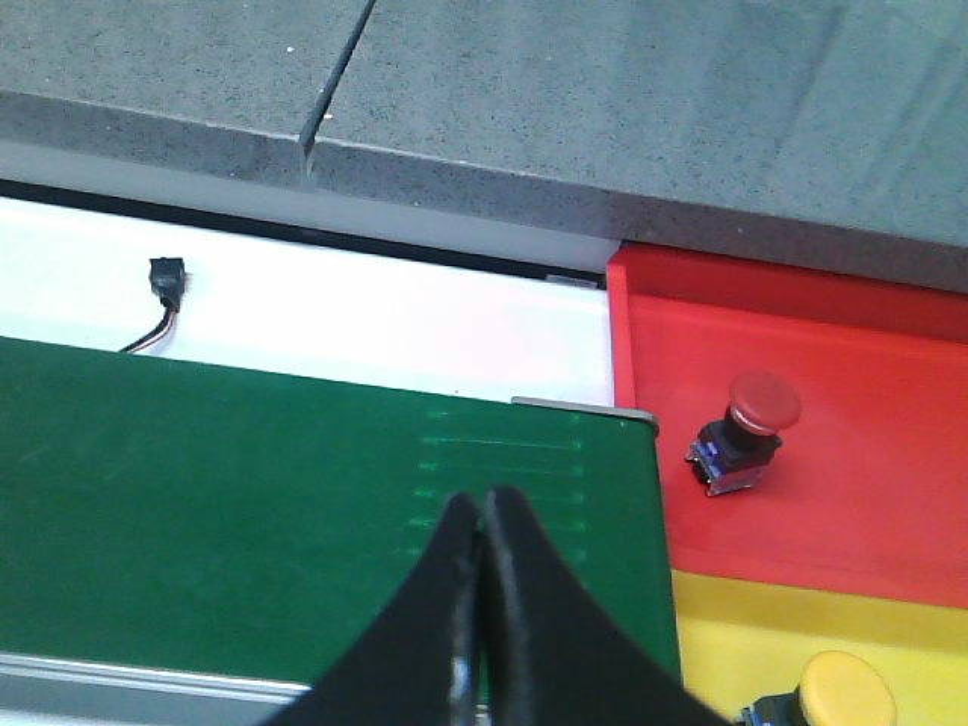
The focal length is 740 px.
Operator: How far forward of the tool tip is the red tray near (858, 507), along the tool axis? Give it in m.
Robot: 0.293
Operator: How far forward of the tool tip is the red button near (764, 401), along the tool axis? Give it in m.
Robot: 0.266
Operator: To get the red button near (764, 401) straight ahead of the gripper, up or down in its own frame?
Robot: down
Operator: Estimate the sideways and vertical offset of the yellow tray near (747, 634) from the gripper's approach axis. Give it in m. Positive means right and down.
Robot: 0.134, 0.205
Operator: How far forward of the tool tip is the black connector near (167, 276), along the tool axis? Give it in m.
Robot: 0.376
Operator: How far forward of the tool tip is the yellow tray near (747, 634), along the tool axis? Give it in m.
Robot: 0.215
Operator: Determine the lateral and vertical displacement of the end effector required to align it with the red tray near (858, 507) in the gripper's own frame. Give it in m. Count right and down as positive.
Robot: 0.222, 0.179
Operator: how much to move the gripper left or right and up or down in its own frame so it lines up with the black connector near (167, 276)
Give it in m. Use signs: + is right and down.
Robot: -0.211, 0.059
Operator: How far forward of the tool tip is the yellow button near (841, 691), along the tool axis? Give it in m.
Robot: 0.136
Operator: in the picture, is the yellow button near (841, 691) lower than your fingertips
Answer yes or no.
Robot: Yes
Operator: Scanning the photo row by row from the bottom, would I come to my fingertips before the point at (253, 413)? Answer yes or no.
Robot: Yes
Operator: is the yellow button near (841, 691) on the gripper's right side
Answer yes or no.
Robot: Yes
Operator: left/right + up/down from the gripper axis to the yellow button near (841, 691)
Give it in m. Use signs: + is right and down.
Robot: 0.141, 0.165
